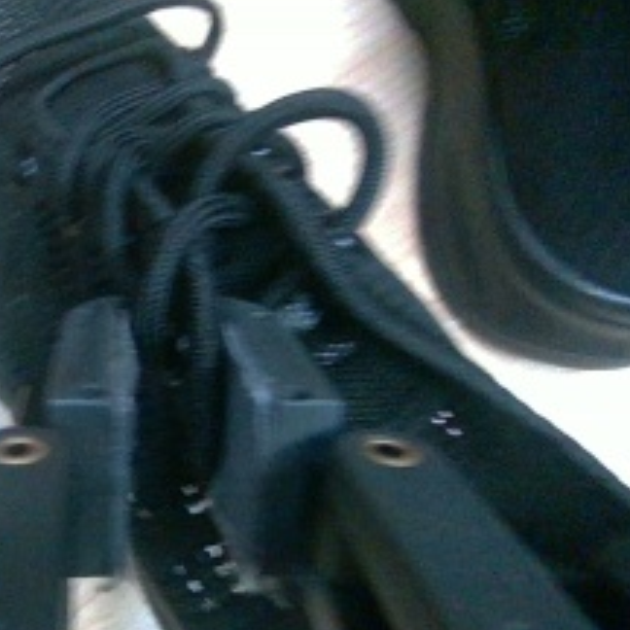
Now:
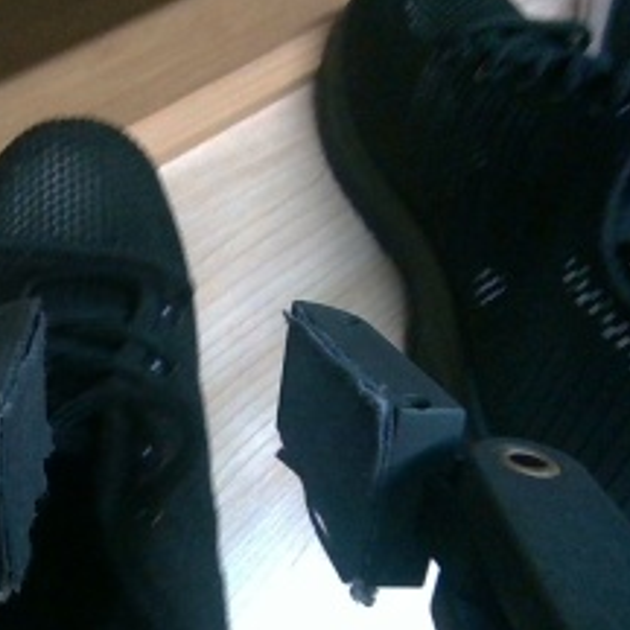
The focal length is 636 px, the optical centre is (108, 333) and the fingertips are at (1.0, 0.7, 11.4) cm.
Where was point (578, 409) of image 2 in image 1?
[621, 140]
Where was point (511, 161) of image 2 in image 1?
out of view
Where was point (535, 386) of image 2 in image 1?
[569, 124]
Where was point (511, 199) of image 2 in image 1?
out of view
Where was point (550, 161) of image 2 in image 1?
out of view
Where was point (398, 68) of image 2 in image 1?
out of view
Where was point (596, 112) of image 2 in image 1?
out of view
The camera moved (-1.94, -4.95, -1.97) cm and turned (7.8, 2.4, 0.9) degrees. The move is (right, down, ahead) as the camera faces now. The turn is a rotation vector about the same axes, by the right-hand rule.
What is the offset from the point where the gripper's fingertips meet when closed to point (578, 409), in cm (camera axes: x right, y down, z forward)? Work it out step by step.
Match in image 1: (621, 140)
Lens distortion: small
With the camera's turn undone = (621, 140) rotated by (-7.8, -2.4, -0.9) degrees = (561, 229)
Shift in y = 229 - 409 = -180 px
Pixels from centre = 229 - 333 = -104 px
Depth = (focal length * move down - pixels from centre * move ahead) / shift = (636 * (-4.95) - (-104) * (-1.97)) / (-180) = (-3148.2 - 204.88) / (-180) = -3353.08 / (-180) = 18.6 cm
Right of the camera ≈ 13.9 cm
Down from the camera ≈ 2.3 cm
From the fingertips = (right, down, depth) - fingertips = (13.9, 2.3, 18.6) - (1.0, 0.7, 11.4) = (12.9, 1.6, 7.2) cm
Would the fingertips close on that exact spot? no
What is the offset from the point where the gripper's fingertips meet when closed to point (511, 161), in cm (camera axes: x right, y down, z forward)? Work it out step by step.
Match in image 1: out of view, so can't triangulate
Depth ≈ 20.4 cm
Right of the camera ≈ 13.1 cm
Down from the camera ≈ -5.6 cm
From the fingertips = (right, down, depth) - fingertips = (13.1, -5.6, 20.4) - (1.0, 0.7, 11.4) = (12.1, -6.3, 9.0) cm
Would the fingertips close on that exact spot? no
